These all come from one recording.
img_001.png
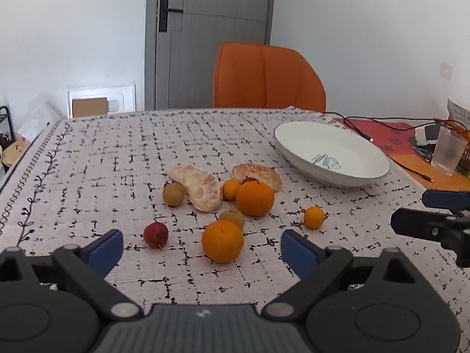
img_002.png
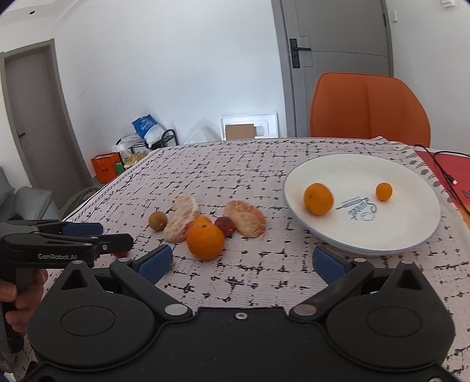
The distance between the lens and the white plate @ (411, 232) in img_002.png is 18.5 centimetres.
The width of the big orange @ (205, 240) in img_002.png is 4.4 centimetres.
